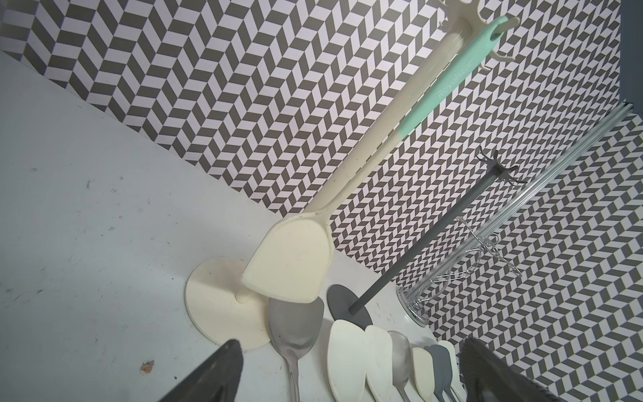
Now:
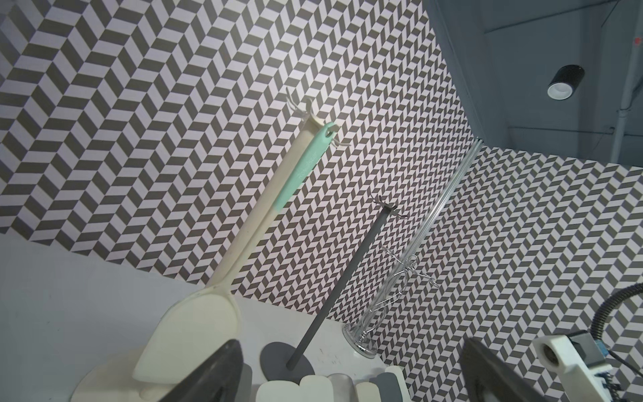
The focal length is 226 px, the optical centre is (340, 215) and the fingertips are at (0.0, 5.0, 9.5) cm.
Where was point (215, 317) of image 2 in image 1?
[311, 245]
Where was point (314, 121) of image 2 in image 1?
[471, 21]
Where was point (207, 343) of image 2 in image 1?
[303, 268]
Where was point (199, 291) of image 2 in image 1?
[300, 214]
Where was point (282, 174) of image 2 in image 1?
[417, 87]
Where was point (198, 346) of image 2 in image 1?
[295, 269]
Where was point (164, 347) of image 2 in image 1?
[267, 261]
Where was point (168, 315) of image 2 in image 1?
[273, 230]
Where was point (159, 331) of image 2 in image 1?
[264, 244]
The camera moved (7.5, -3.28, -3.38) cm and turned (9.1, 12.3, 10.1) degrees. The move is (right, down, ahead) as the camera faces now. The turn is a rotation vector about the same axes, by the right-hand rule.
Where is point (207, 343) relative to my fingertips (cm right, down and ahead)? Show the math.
Same point in image 1: (303, 268)
Lens distortion: small
Corrected for the turn = (303, 268) rotated by (-9.1, -12.3, -10.1) degrees = (262, 323)
Parallax in x = 262 - 207 = 55 px
Pixels from centre = 262 - 340 = -78 px
Depth = (focal length · move right - pixels from centre · move ahead) / parallax = (226 · 7.5 - (-78) · (-3.38)) / 55 = (1695 - 263.64) / 55 = 1431.36 / 55 = 26.0 cm
Right of the camera ≈ -15.5 cm
Down from the camera ≈ 13.8 cm
Offset = (right, down, depth) - fingertips = (-15.5, 13.8, 26.0) - (0.0, 5.0, 9.5) = (-15.5, 8.8, 16.5) cm
Between the fingers? no
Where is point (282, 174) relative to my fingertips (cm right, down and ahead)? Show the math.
Same point in image 1: (417, 87)
Lens distortion: small
Corrected for the turn = (417, 87) rotated by (-9.1, -12.3, -10.1) degrees = (345, 128)
Parallax in x = 345 - 282 = 63 px
Pixels from centre = 345 - 340 = 5 px
Depth = (focal length · move right - pixels from centre · move ahead) / parallax = (226 · 7.5 - 5 · (-3.38)) / 63 = (1695 - (-16.9)) / 63 = 1711.9 / 63 = 27.2 cm
Right of the camera ≈ -7.0 cm
Down from the camera ≈ -4.7 cm
Offset = (right, down, depth) - fingertips = (-7.0, -4.7, 27.2) - (0.0, 5.0, 9.5) = (-7.0, -9.7, 17.7) cm
Between the fingers? no
